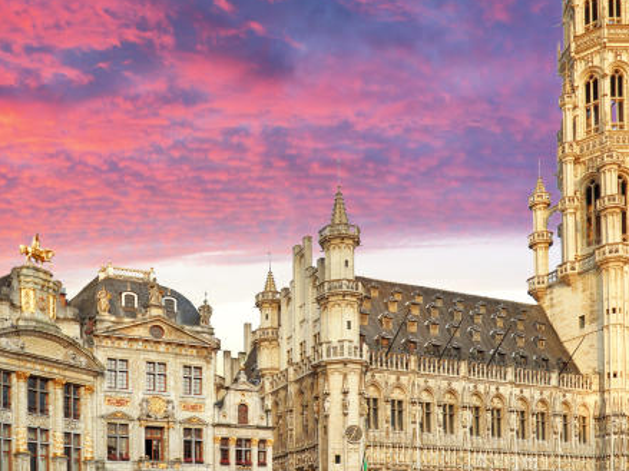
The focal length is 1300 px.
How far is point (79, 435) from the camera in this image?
73447 mm

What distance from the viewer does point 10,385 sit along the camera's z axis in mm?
69801

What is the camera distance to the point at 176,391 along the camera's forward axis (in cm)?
7787

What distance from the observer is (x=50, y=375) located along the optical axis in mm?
71654

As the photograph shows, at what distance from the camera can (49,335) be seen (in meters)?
71.3

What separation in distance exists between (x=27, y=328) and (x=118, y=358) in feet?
24.5

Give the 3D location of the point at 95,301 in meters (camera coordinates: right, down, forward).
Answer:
(-13.30, 4.00, 78.55)

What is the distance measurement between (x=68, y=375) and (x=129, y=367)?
4679 mm

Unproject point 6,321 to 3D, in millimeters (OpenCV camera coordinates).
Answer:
(-16573, 4629, 69596)

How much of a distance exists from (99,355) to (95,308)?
4.14 metres

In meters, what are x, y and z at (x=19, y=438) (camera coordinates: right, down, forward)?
(-15.85, 10.93, 69.51)

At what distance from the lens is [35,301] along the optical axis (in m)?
71.1

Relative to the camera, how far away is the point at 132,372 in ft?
251

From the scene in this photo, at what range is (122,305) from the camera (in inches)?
3113

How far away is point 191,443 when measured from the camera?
78.5m
